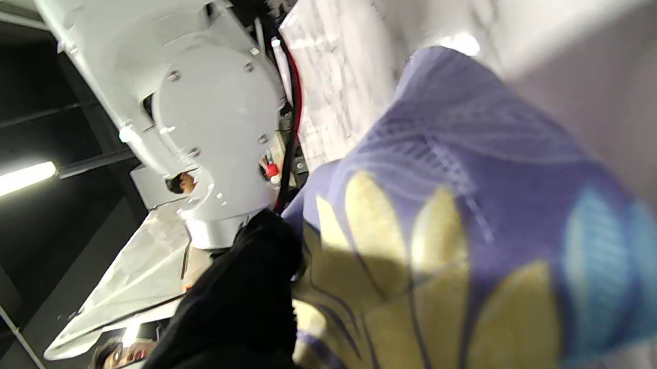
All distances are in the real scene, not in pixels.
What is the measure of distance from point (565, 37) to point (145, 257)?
1997mm

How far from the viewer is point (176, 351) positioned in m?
0.062

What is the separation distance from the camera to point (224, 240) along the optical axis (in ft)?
0.795

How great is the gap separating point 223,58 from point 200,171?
73mm

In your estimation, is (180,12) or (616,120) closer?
(616,120)

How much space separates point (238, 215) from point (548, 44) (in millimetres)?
197

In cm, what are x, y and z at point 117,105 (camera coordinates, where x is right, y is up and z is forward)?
(-13.5, 5.1, 21.7)

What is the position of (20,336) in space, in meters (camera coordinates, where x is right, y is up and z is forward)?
(-2.389, -1.182, 2.473)

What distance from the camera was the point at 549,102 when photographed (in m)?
0.154

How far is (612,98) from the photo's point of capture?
12.8 cm

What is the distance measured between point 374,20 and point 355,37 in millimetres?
48

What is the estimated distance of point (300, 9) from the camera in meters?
0.476

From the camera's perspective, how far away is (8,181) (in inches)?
110.56

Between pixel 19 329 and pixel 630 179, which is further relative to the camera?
pixel 19 329

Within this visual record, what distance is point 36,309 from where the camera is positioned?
272.0cm

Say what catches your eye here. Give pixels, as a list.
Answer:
- pillowcase (456,265)

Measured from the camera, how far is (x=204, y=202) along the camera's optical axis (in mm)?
231

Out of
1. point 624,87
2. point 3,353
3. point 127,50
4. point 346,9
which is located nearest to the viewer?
point 624,87
